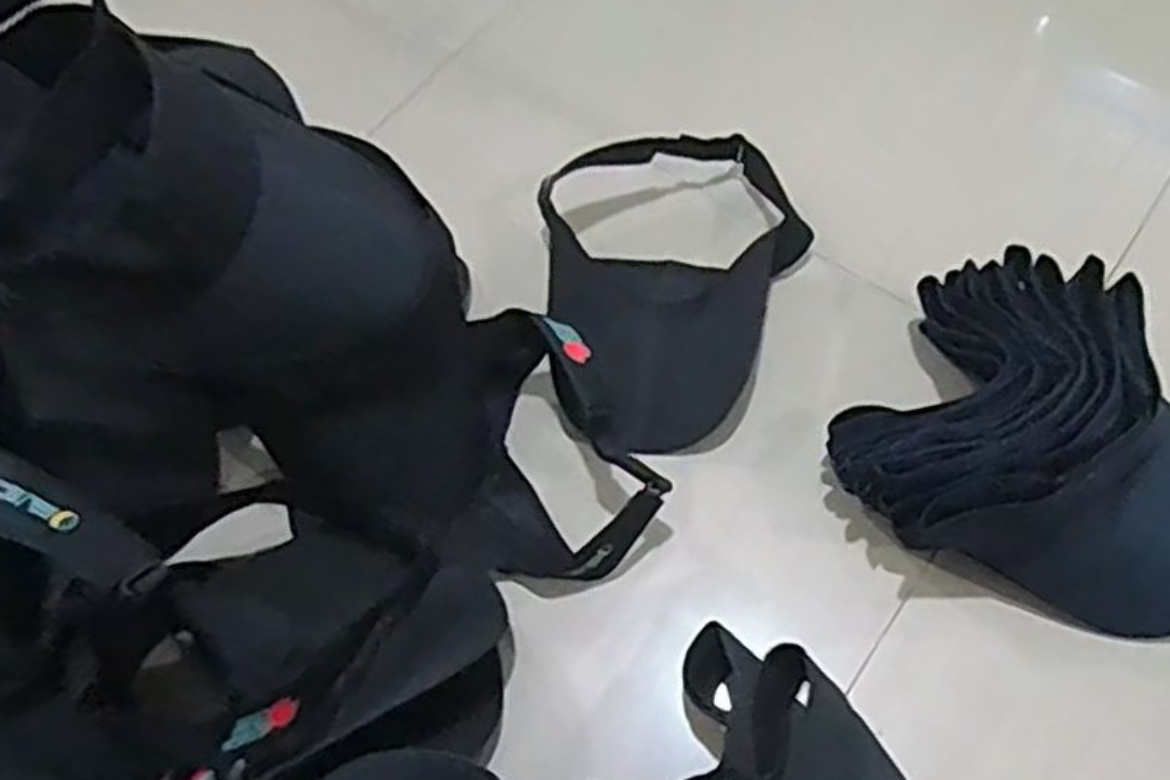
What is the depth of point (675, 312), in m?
0.70
